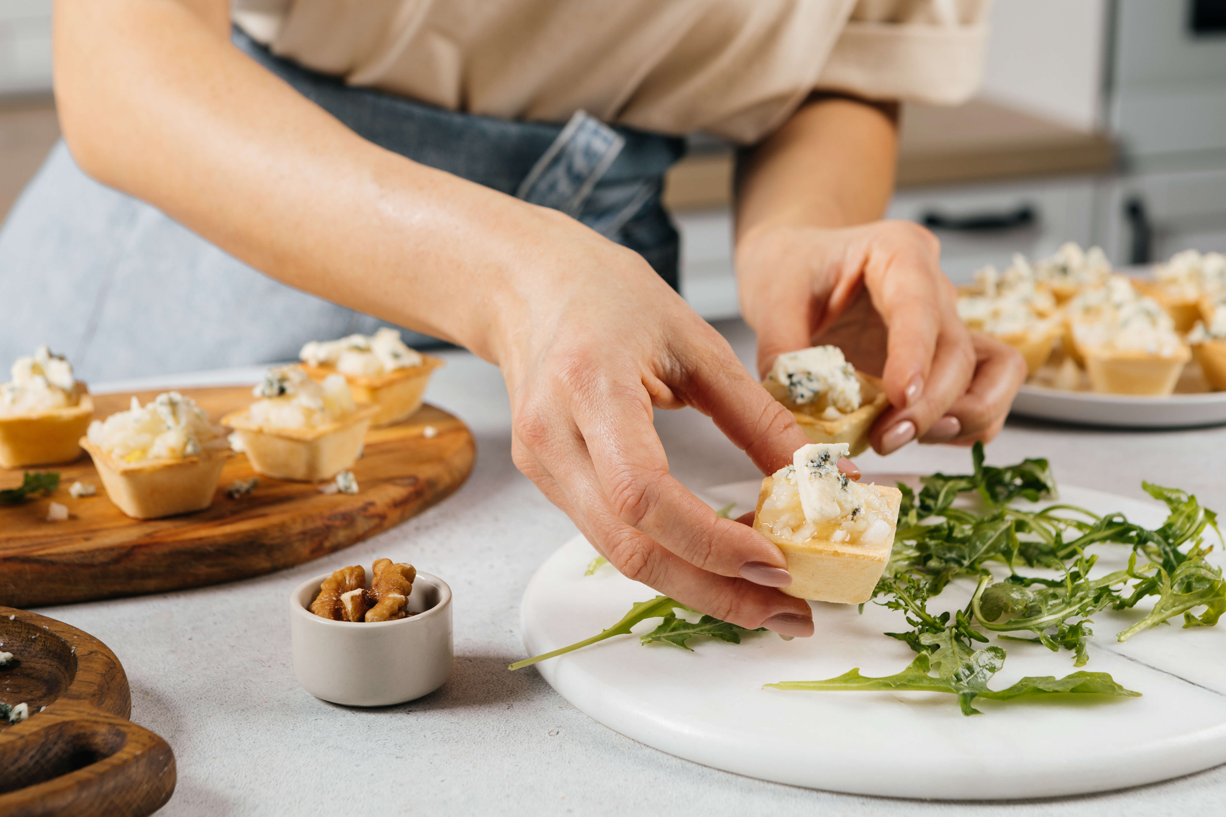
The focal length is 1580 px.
Q: Would you mind estimating how wide the pastry tartlet shell at pixel [834, 557] is (centimeters)? Answer in JSON.
A: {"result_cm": 4.6}
Q: the small ceramic bowl at pixel [373, 648], width
Use centimeters. Answer in JSON.
A: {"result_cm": 5.2}
Q: Before the grasp: does the tartlet held in fingers at pixel [828, 526] fit within a 10cm grip aperture? Answer in JSON.
A: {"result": true}
Q: How far away does the tartlet held in fingers at pixel [828, 526] sit from the point where this was shot (centimeters)? Answer in JSON.
A: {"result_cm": 53.4}
Q: From end to end, how long is the arugula leaf at pixel [965, 680] (centimeters)? Answer in JSON.
A: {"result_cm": 12.0}
